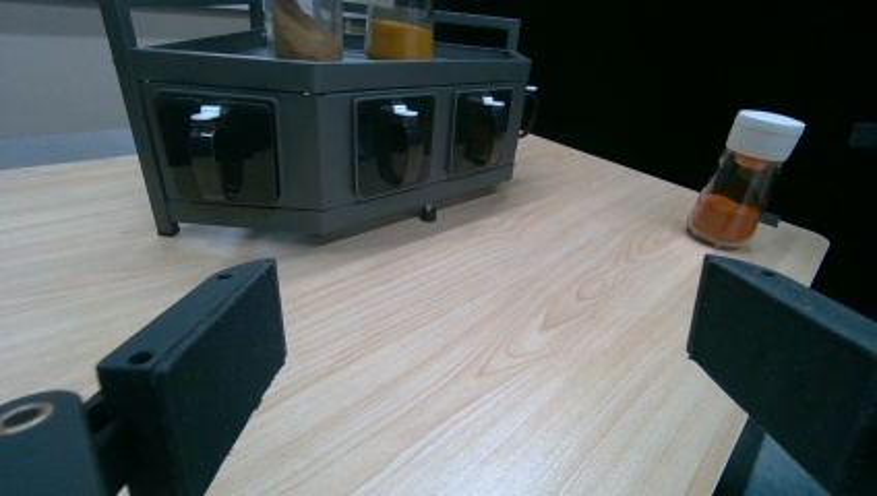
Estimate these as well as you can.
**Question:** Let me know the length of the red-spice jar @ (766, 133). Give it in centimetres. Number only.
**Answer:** 14.3

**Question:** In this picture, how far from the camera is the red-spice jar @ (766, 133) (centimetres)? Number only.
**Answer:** 43.4

